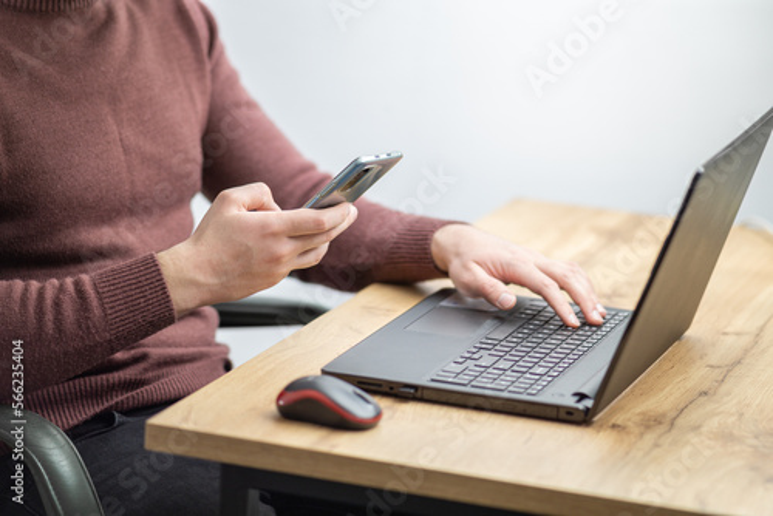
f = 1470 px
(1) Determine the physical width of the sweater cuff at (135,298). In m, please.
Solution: about 0.08 metres
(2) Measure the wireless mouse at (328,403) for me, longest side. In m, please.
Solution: about 0.10 metres
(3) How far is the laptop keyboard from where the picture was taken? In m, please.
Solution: about 1.53 metres
